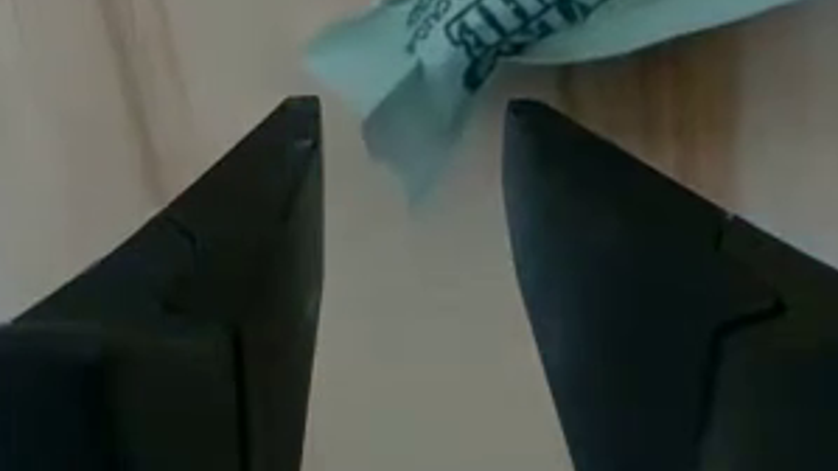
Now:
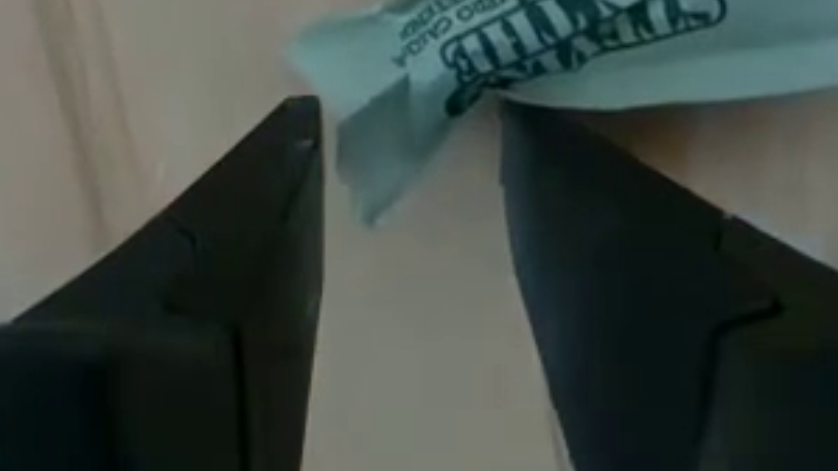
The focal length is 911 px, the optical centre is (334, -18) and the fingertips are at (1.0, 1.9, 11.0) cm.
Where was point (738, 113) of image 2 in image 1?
[769, 25]
